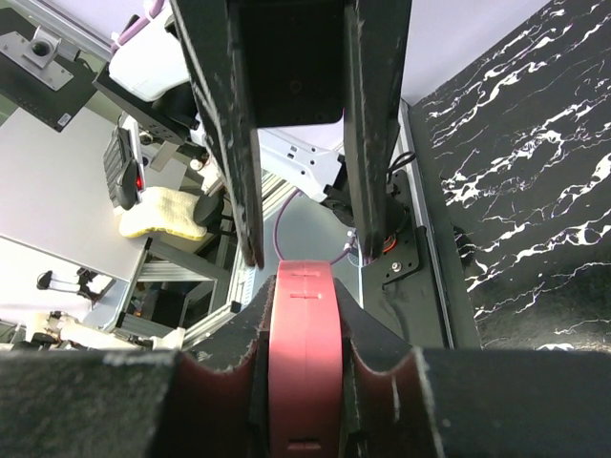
Compute the depth of the surface at (x=300, y=181) in camera coordinates. Tell me briefly.
The camera is separated from the surface at (x=300, y=181) by 0.500 meters.

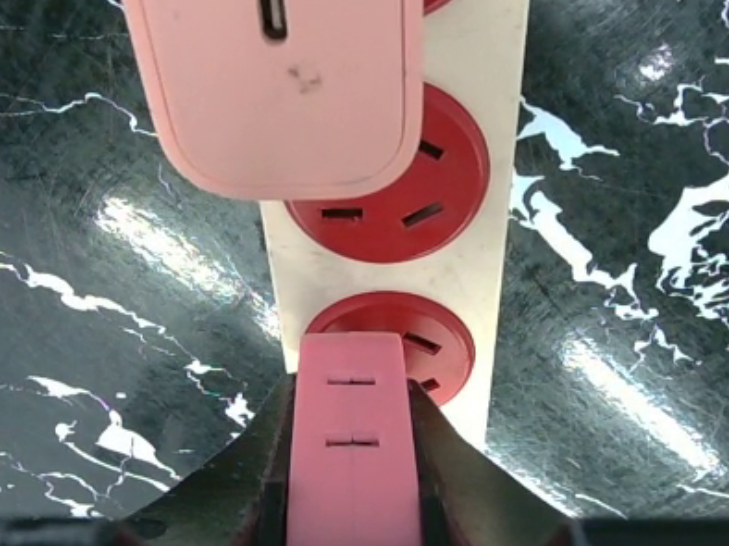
Compute the depth of the surface at (x=32, y=297) in camera coordinates. Tell me briefly.
The camera is separated from the surface at (x=32, y=297) by 0.189 meters.

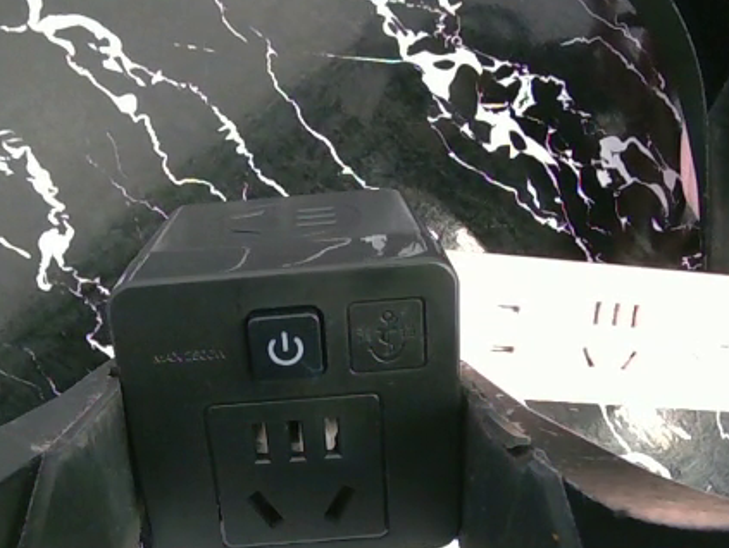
Compute the depth of the surface at (x=130, y=273) in camera coordinates. Tell me briefly.
The camera is separated from the surface at (x=130, y=273) by 0.116 meters.

